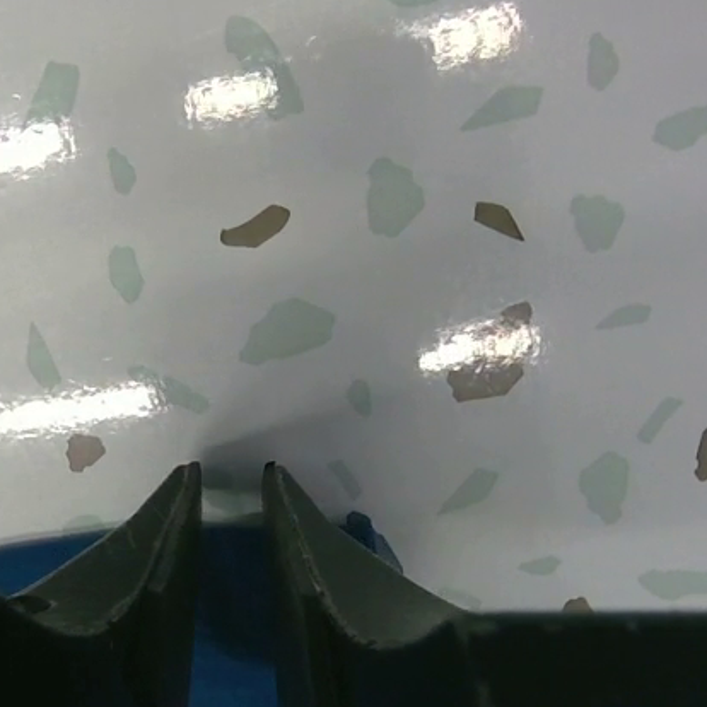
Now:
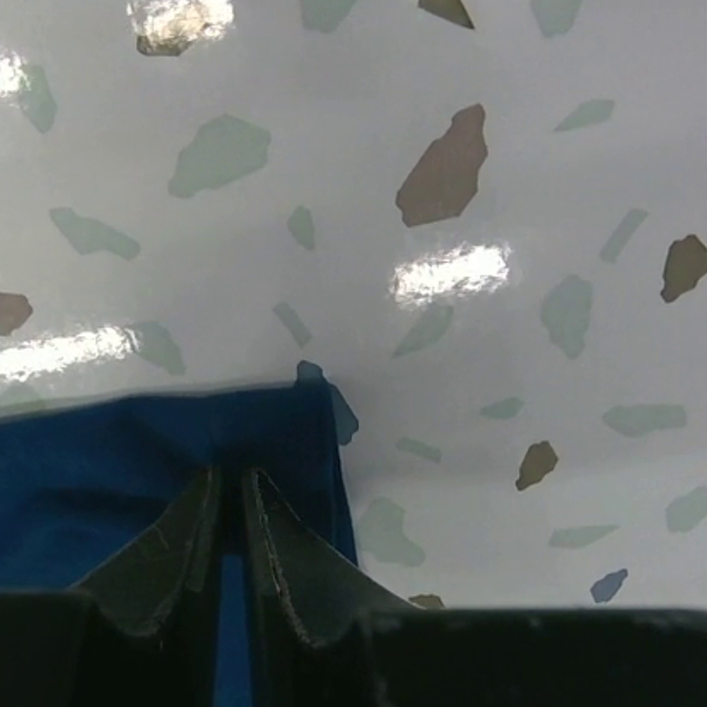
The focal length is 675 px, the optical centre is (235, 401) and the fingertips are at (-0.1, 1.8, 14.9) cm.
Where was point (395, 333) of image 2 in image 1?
[441, 493]
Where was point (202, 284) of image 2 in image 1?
[264, 439]
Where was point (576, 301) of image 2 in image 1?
[613, 474]
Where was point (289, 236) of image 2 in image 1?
[346, 403]
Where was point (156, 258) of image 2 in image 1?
[224, 414]
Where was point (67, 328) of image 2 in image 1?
[136, 469]
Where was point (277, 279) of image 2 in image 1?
[333, 439]
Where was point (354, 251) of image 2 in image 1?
[406, 420]
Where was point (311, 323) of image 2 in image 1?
[363, 479]
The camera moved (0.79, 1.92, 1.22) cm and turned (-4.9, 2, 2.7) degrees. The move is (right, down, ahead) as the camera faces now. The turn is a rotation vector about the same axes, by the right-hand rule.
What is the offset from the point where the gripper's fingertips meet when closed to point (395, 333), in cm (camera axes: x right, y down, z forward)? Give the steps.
Match in image 1: (441, 493)
Lens distortion: small
With the camera's turn undone = (441, 493) rotated by (4.9, -2, -2.7) degrees = (417, 425)
Disparity in y = 425 - 333 = 92 px
Pixels from centre = 425 - 401 = 24 px
Depth = (focal length × move down - pixels from centre × move ahead) / disparity = (675 × 1.92 - 24 × 1.22) / 92 = (1296 - 29.28) / 92 = 1266.72 / 92 = 13.8 cm
Right of the camera = (x - centre x) × depth / focal length = (395 - 235) × 13.8 / 675 = 3.3 cm
Down from the camera = (y - centre y) × depth / focal length = (333 - 401) × 13.8 / 675 = -1.4 cm
From the fingertips = (right, down, depth) - fingertips = (3.3, -1.4, 13.8) - (-0.1, 1.8, 14.9) = (3.4, -3.2, -1.1) cm
Would the fingertips close on that exact spot? no
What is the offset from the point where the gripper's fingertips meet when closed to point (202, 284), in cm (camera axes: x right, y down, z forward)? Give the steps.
Match in image 1: (264, 439)
Lens distortion: small
With the camera's turn undone = (264, 439) rotated by (4.9, -2, -2.7) degrees = (241, 380)
Disparity in y = 380 - 284 = 96 px
Pixels from centre = 380 - 401 = -21 px
Depth = (focal length × move down - pixels from centre × move ahead) / disparity = (675 × 1.92 - (-21) × 1.22) / 96 = (1296 - (-25.62)) / 96 = 1321.62 / 96 = 13.8 cm
Right of the camera = (x - centre x) × depth / focal length = (202 - 235) × 13.8 / 675 = -0.7 cm
Down from the camera = (y - centre y) × depth / focal length = (284 - 401) × 13.8 / 675 = -2.4 cm
From the fingertips = (right, down, depth) - fingertips = (-0.7, -2.4, 13.8) - (-0.1, 1.8, 14.9) = (-0.6, -4.2, -1.1) cm
Would the fingertips close on that exact spot? no
